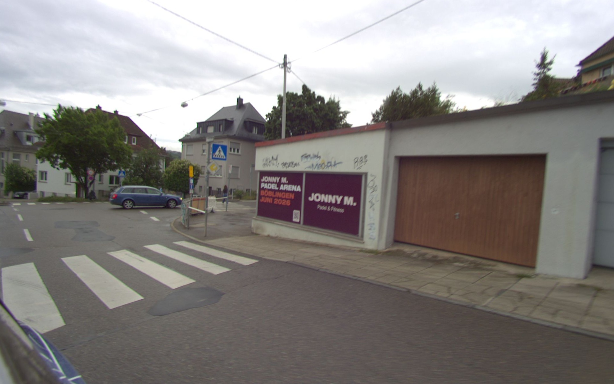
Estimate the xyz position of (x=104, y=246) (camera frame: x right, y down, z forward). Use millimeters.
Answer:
(-5394, 1470, 8681)

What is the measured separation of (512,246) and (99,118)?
146 feet

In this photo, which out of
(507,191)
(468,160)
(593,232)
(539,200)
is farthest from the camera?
(468,160)

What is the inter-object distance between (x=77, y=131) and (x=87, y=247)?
113ft

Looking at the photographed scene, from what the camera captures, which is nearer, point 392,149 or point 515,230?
point 515,230

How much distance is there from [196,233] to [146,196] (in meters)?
11.1

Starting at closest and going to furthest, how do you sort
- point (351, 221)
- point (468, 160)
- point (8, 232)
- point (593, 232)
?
point (593, 232)
point (468, 160)
point (351, 221)
point (8, 232)

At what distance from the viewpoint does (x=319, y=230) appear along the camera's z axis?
400 inches

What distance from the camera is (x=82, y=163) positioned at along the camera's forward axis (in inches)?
1390

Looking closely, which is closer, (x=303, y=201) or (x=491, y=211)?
(x=491, y=211)

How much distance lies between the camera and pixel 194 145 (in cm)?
4680

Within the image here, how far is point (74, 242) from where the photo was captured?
9.01 m

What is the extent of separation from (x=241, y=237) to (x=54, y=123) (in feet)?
122

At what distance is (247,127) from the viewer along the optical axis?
43265mm

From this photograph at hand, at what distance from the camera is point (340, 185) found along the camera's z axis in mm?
9704

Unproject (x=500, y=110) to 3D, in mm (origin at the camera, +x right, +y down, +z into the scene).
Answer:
(4167, -1637, 6715)

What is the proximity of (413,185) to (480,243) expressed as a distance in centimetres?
205

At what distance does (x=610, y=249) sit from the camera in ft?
18.3

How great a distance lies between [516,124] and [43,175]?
2268 inches

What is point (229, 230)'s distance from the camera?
41.7 feet

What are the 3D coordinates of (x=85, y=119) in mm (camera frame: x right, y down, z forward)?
(-23998, -7679, 35274)

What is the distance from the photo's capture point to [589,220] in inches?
216

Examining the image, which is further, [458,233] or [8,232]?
[8,232]
